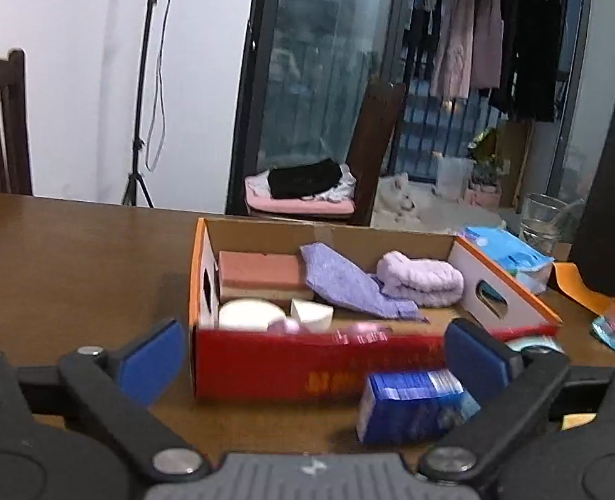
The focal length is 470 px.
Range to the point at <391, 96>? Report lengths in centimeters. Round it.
Roughly 166 cm.

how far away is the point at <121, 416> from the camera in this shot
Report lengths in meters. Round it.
I'd say 0.07 m.

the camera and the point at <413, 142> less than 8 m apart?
yes

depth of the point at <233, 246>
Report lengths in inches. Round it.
21 in, roughly.

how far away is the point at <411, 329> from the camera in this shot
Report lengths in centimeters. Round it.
Approximately 49 cm.

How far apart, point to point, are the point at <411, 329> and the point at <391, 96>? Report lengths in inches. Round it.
53 in

